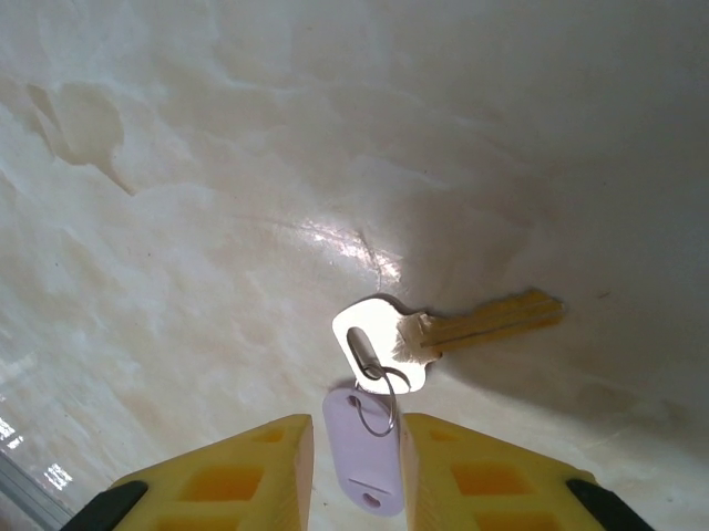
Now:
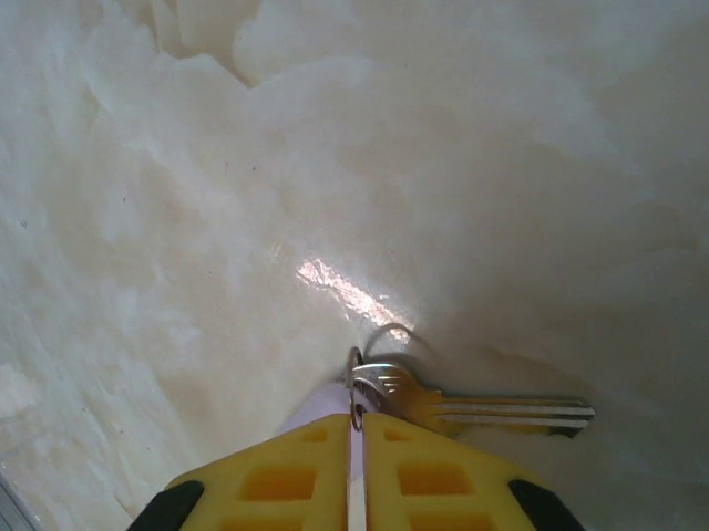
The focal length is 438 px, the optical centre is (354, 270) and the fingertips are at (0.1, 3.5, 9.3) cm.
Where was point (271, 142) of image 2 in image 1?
[157, 237]
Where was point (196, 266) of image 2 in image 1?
[124, 318]
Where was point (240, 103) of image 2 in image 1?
[127, 205]
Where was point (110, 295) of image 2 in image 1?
[64, 334]
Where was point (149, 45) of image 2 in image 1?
[44, 150]
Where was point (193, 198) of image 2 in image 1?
[109, 270]
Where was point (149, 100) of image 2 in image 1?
[55, 192]
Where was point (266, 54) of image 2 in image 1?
[137, 172]
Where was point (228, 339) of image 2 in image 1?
[160, 370]
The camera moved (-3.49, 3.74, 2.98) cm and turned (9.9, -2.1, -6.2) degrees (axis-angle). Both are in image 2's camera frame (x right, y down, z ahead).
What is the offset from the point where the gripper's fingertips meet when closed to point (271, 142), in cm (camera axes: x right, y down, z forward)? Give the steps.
In image 1: (157, 237)
Lens distortion: small
With the camera's turn undone = (157, 237) rotated by (-9.9, 2.1, 6.2) degrees = (177, 293)
Disparity in y = 293 - 142 = 151 px
Pixels from centre = 293 - 270 = 23 px
Depth = (focal length · move down - pixels from centre · move ahead) / disparity = (438 · 3.74 - 23 · 2.98) / 151 = (1638.12 - 68.54) / 151 = 1569.58 / 151 = 10.4 cm
Right of the camera = (x - centre x) · depth / focal length = (271 - 354) · 10.4 / 438 = -2.0 cm
Down from the camera = (y - centre y) · depth / focal length = (142 - 270) · 10.4 / 438 = -3.0 cm
Offset = (right, down, depth) - fingertips = (-2.0, -3.0, 10.4) - (0.1, 3.5, 9.3) = (-2.1, -6.5, 1.1) cm
Between the fingers? no
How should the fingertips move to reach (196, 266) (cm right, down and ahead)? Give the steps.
In image 1: (124, 318)
Lens distortion: small
With the camera's turn undone = (124, 318) rotated by (-9.9, 2.1, 6.2) degrees = (130, 370)
Disparity in y = 370 - 266 = 104 px
Pixels from centre = 370 - 270 = 100 px
Depth = (focal length · move down - pixels from centre · move ahead) / disparity = (438 · 3.74 - 100 · 2.98) / 104 = (1638.12 - 298) / 104 = 1340.12 / 104 = 12.9 cm
Right of the camera = (x - centre x) · depth / focal length = (196 - 354) · 12.9 / 438 = -4.7 cm
Down from the camera = (y - centre y) · depth / focal length = (266 - 270) · 12.9 / 438 = -0.1 cm
Offset = (right, down, depth) - fingertips = (-4.7, -0.1, 12.9) - (0.1, 3.5, 9.3) = (-4.8, -3.6, 3.6) cm
Between the fingers? no
